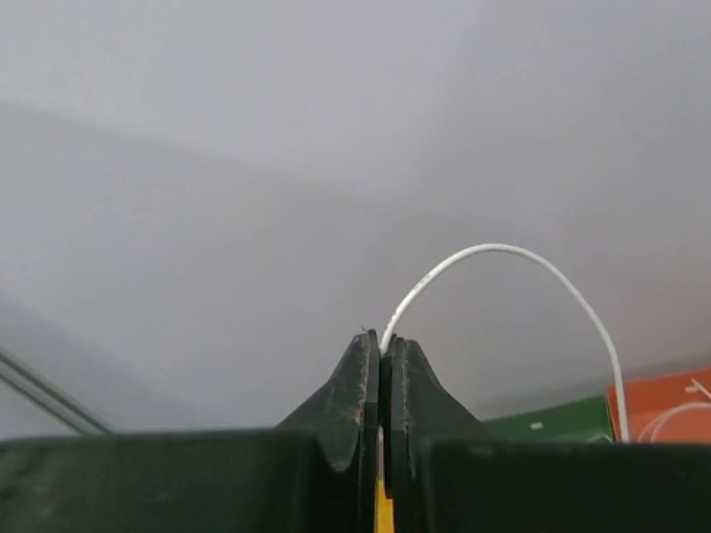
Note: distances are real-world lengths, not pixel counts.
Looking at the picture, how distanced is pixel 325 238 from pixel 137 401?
0.465m

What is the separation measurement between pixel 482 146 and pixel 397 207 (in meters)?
0.106

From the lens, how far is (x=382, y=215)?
579mm

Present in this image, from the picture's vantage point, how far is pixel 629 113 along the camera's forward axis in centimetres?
46.7

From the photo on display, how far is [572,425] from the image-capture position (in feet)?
2.271

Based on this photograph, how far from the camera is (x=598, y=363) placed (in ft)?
2.223

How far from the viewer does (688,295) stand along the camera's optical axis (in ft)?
1.920

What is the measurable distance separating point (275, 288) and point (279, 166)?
0.547 ft

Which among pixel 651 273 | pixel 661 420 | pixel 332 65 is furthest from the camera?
pixel 661 420

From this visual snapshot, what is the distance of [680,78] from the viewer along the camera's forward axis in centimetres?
44.1

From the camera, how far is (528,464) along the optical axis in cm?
3.2

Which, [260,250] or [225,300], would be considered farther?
[225,300]

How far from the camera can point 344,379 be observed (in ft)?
0.355

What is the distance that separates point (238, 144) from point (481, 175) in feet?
0.751

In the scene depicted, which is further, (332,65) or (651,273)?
(651,273)

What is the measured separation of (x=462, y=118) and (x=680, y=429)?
45.4 cm

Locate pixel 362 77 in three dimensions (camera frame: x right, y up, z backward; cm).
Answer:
(0.6, 15.9, -48.9)

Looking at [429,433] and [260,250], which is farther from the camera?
[260,250]

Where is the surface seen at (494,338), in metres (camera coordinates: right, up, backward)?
(0.166, -0.086, -0.674)

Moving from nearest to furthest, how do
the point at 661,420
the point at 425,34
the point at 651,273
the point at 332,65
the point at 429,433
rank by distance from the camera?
1. the point at 429,433
2. the point at 425,34
3. the point at 332,65
4. the point at 651,273
5. the point at 661,420

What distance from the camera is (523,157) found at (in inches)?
20.09

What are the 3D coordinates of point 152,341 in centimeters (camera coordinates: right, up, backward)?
(-26.7, -9.9, -77.7)

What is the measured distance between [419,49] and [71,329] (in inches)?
23.34
